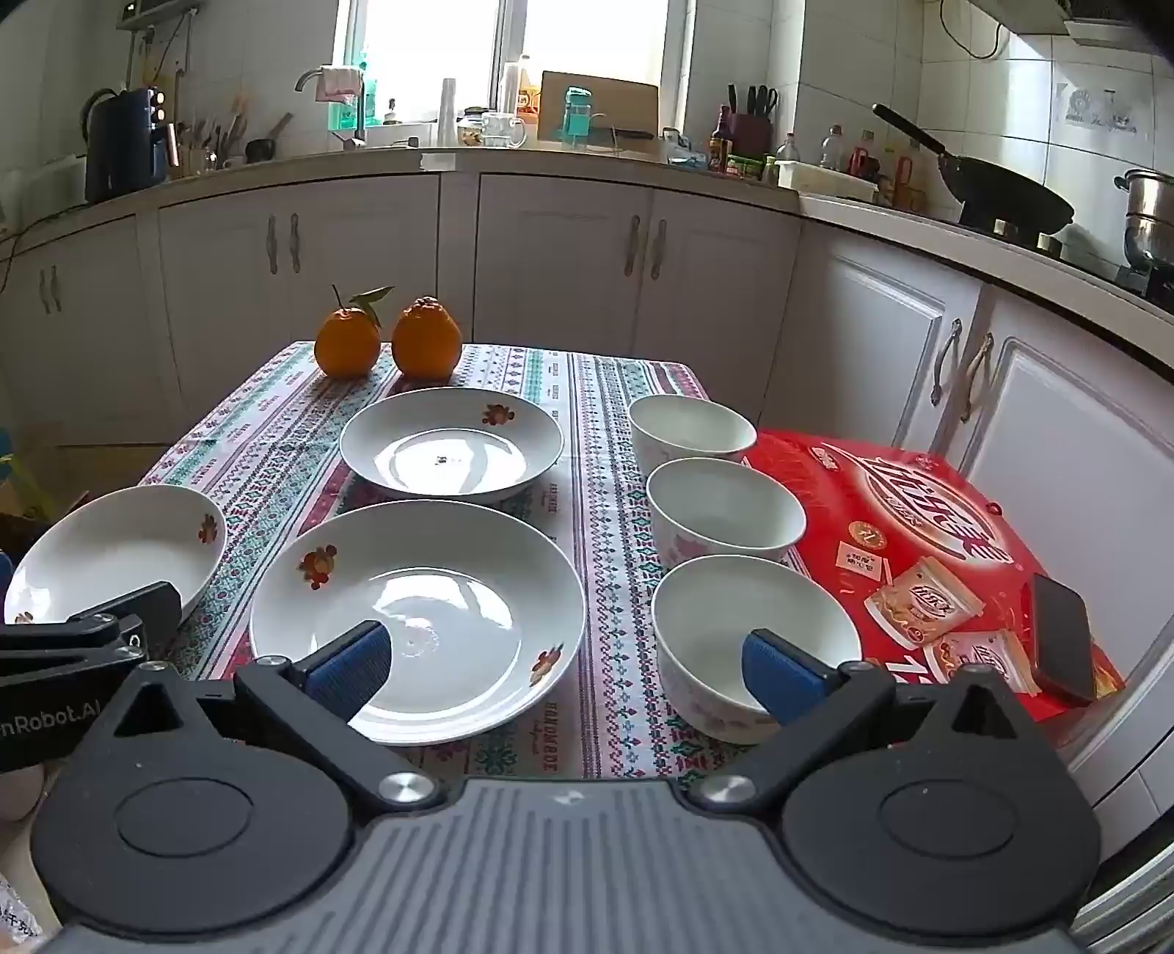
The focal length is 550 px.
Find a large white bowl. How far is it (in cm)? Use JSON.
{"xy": [475, 445], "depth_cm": 48.0}
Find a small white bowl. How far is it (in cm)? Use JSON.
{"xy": [711, 505], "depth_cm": 39.6}
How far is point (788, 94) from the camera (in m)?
1.140
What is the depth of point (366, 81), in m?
1.214
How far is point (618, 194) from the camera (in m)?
1.066
